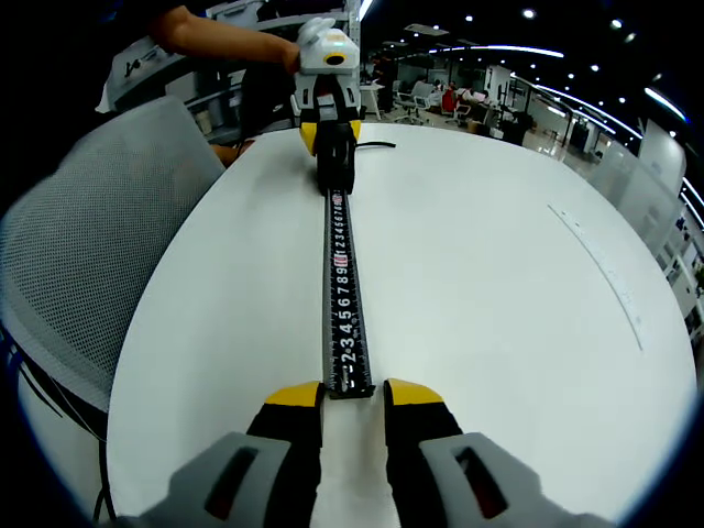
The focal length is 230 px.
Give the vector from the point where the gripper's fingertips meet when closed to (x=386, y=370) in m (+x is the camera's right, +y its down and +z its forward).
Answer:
(0.014, -0.001, 0.010)

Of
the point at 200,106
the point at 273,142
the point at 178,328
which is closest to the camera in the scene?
the point at 178,328

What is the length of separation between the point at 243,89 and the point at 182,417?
4.139 ft

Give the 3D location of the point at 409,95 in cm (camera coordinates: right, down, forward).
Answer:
(102.1, -342.9, 346.0)

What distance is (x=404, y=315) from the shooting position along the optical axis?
0.162m

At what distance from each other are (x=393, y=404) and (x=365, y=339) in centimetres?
5.6

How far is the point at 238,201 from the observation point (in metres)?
0.271

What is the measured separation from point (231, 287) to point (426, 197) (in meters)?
0.243

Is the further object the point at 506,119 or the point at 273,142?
the point at 506,119

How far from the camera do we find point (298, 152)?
39.5cm

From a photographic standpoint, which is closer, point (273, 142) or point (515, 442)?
point (515, 442)

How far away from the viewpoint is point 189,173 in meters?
0.277

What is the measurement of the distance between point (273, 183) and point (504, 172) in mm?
436

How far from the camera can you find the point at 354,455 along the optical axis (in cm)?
9.9

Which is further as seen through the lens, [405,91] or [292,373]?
[405,91]

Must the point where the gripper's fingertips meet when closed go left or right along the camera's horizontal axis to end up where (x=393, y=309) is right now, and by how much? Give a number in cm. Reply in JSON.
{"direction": "right", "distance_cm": 2.2}

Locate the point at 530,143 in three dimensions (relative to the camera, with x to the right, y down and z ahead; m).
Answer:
(3.811, -2.827, 3.443)

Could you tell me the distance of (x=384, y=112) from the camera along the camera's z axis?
384.2cm

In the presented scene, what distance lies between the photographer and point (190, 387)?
116mm

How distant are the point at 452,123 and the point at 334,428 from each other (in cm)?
530.9

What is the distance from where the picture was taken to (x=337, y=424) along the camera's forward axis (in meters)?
0.112

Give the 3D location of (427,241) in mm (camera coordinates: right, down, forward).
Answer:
(68, -30, 217)

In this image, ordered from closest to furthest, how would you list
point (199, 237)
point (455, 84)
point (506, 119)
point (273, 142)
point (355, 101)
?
point (199, 237)
point (355, 101)
point (273, 142)
point (506, 119)
point (455, 84)

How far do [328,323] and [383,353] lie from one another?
40 millimetres

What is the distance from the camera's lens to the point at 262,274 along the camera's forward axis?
0.610ft

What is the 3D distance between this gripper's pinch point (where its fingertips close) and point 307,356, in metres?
0.039

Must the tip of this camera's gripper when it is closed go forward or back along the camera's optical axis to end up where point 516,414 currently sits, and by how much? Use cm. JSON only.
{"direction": "back", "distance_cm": 1.9}
